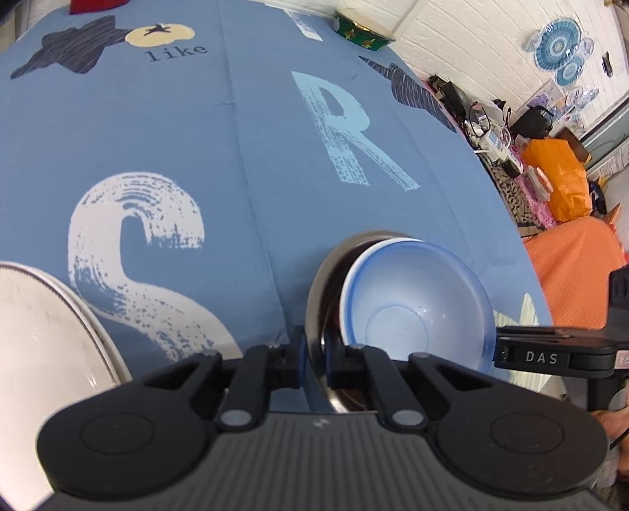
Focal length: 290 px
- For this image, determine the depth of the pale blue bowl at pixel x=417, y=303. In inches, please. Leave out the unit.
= 7.3
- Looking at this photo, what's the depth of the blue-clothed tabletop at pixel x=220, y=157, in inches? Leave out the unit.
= 8.9
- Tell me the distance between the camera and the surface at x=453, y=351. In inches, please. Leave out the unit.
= 6.8
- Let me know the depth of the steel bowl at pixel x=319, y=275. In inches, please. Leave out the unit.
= 6.3
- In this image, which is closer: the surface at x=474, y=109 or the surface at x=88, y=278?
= surface at x=88, y=278
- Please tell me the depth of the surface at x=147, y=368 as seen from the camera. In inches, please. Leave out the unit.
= 5.5
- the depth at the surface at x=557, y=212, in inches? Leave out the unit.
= 35.8
